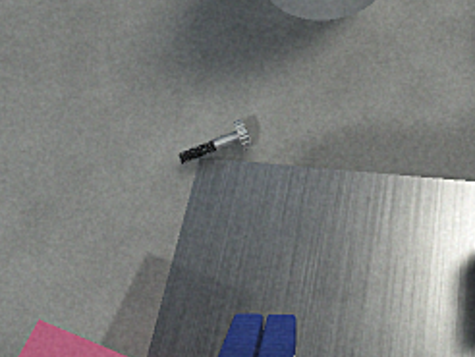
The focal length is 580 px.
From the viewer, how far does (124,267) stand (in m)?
0.228

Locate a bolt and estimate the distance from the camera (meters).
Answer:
[218, 144], 0.234 meters

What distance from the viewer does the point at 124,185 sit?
245mm

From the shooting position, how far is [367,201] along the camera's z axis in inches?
8.47

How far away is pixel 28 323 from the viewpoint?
0.227 metres

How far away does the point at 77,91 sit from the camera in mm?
274

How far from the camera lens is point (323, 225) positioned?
0.215 meters

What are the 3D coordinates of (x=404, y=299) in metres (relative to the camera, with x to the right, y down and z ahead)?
(0.058, 0.043, 0.195)

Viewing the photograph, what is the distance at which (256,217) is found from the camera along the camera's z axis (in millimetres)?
223

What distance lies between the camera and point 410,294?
195mm
